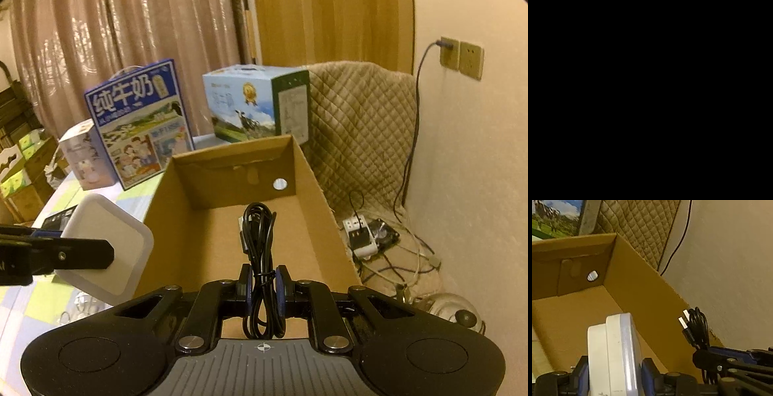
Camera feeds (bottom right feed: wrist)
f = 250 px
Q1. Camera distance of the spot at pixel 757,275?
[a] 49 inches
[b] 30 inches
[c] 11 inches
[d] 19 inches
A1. b

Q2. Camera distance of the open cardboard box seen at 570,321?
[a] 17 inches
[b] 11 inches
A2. a

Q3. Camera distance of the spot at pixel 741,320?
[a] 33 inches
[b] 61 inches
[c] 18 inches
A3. a

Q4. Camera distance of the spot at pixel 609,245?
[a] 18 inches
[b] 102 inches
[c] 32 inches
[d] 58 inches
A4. a

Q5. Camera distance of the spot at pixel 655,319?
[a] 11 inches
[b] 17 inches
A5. b

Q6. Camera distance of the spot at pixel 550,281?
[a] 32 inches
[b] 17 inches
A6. b

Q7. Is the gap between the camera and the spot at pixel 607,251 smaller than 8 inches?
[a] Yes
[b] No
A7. b

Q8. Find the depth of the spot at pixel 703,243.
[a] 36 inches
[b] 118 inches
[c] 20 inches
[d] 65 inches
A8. a

